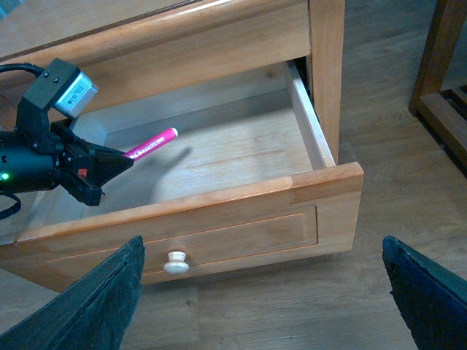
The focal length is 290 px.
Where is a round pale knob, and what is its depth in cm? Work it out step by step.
Pixel: (176, 261)
Opposite edges: (176, 251), (176, 274)
Apparent span = 274 - 251 = 23 px
True span: about 2.3 cm
Depth = focal length * true span / apparent span = 290 * 2.3 / 23 = 29.0 cm
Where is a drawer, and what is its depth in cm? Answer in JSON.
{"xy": [241, 219], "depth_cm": 25.6}
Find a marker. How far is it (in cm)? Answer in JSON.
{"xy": [155, 142], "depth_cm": 40.9}
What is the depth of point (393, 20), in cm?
112.2
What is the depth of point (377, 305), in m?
0.536
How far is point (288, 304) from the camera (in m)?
0.575
